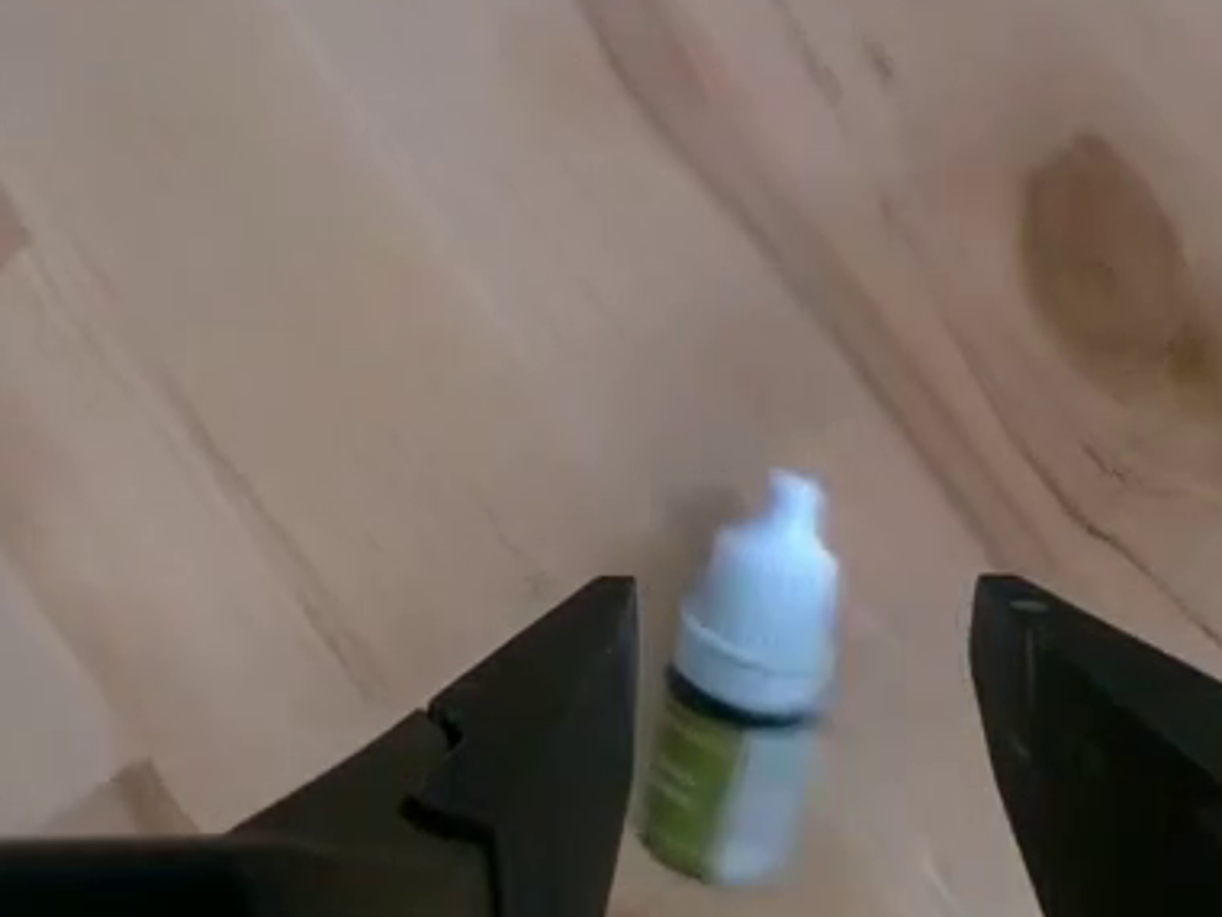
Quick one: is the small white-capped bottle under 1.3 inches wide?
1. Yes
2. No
1.
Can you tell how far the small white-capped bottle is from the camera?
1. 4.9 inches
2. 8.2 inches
1.
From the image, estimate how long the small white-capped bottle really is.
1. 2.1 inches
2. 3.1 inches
1.
